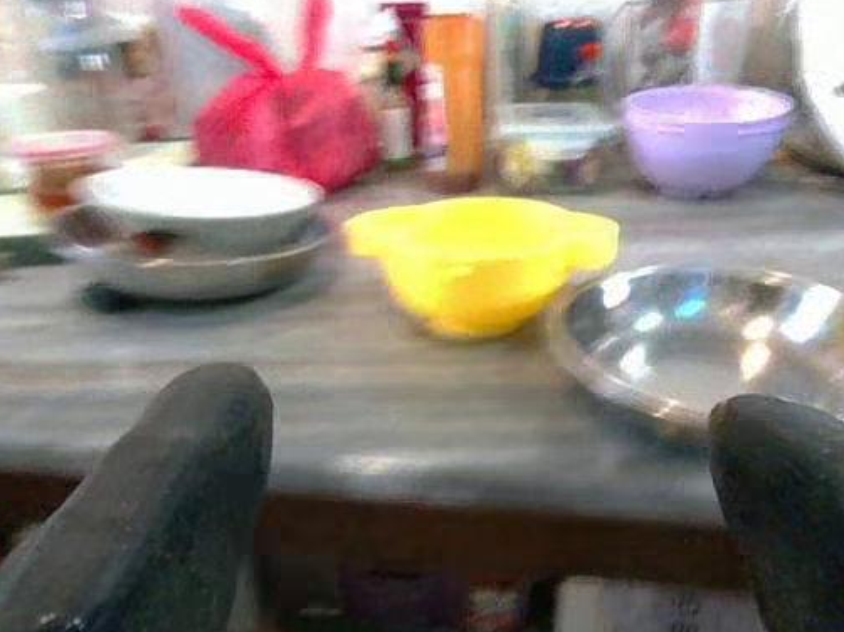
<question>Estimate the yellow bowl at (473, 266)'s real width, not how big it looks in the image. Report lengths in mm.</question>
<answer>120</answer>
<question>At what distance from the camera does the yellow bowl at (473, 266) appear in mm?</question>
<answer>346</answer>
